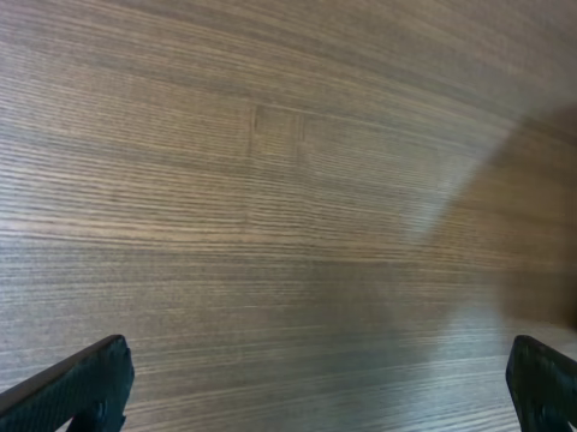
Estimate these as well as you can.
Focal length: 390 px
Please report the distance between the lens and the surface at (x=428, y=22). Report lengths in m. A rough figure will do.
0.35 m.
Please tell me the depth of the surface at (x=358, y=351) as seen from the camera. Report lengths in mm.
281 mm.
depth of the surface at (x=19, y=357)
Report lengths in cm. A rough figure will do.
20 cm.
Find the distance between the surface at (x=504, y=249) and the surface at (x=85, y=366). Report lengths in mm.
374 mm.
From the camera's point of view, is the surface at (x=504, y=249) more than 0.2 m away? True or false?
True.
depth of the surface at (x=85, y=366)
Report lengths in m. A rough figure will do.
0.08 m.
